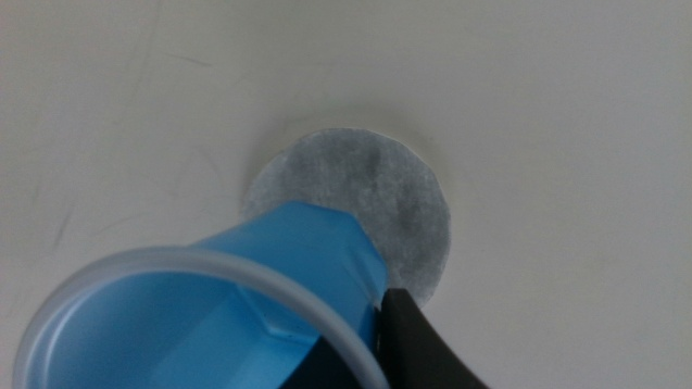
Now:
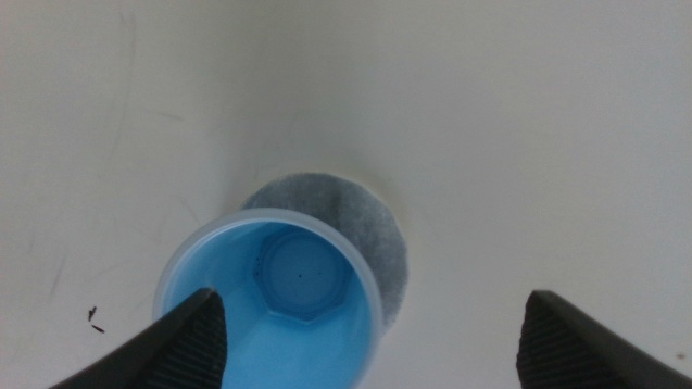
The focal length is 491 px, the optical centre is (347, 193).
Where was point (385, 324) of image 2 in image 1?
[421, 297]
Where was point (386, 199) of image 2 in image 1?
[430, 160]
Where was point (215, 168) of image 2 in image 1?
[240, 118]
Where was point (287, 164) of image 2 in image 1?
[321, 117]
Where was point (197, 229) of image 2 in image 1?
[218, 185]
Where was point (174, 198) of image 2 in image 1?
[194, 149]
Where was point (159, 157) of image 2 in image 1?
[178, 102]
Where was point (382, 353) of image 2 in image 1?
hidden
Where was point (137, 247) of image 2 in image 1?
[153, 200]
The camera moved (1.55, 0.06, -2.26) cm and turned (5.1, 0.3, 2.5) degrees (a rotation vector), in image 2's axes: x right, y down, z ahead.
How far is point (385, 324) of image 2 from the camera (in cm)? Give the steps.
Match in image 1: (421, 297)
Lens distortion: small
Without the rotation = (421, 297) rotated by (-5.1, -0.3, -2.5) degrees = (426, 340)
Shift in x = 426 − 385 = 41 px
Pixels from centre = 426 − 347 = 79 px
Depth = (focal length × move right − pixels from centre × move ahead) / shift = (491 × 1.55 − 79 × (-2.26)) / 41 = (761.05 − (-178.54)) / 41 = 939.59 / 41 = 22.9 cm
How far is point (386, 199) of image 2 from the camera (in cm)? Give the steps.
Match in image 1: (430, 160)
Lens distortion: small
Without the rotation = (430, 160) rotated by (-5.1, -0.3, -2.5) degrees = (427, 200)
Shift in x = 427 − 386 = 41 px
Pixels from centre = 427 − 347 = 80 px
Depth = (focal length × move right − pixels from centre × move ahead) / shift = (491 × 1.55 − 80 × (-2.26)) / 41 = (761.05 − (-180.8)) / 41 = 941.85 / 41 = 23.0 cm
